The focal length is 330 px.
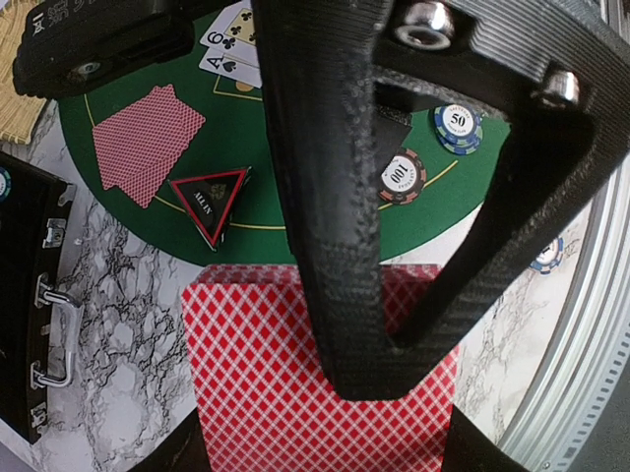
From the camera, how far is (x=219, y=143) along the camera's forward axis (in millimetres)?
240

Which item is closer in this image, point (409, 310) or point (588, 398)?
point (409, 310)

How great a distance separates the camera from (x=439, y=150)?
0.238 m

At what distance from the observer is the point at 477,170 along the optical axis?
0.238m

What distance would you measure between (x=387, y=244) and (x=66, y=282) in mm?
291

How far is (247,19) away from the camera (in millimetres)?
235

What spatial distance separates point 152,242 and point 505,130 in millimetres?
304

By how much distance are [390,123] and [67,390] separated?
380mm

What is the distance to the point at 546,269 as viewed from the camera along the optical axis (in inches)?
8.77

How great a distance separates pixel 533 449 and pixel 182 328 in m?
0.364

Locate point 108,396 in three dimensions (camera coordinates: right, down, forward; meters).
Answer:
(-0.206, 0.149, 0.253)

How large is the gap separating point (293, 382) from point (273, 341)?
0.011 meters

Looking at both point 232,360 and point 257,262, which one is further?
point 257,262

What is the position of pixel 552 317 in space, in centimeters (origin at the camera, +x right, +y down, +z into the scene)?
(20.9, 6.7, 24.4)

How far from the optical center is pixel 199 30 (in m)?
0.236

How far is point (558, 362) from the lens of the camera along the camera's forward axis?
0.808 ft

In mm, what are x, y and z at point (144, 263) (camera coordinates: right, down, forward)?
(-145, 17, 247)

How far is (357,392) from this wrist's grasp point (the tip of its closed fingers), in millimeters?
41

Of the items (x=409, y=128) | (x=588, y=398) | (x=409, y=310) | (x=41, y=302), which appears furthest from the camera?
(x=588, y=398)

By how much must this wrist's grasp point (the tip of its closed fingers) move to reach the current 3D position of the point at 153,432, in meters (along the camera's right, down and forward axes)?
(-0.161, 0.128, 0.161)

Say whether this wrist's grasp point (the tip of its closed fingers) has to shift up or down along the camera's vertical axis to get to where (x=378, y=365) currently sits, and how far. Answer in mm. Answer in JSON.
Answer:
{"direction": "up", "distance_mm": 31}

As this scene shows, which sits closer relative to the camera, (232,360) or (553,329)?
(232,360)

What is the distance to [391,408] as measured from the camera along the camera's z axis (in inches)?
2.74

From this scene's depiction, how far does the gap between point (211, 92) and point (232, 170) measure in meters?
0.072

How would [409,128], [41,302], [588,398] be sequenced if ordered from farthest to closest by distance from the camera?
[588,398] > [41,302] > [409,128]

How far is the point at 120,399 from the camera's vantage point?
25.3cm

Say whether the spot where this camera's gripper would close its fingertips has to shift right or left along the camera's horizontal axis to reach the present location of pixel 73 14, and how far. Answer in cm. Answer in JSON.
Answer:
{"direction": "left", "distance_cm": 5.9}
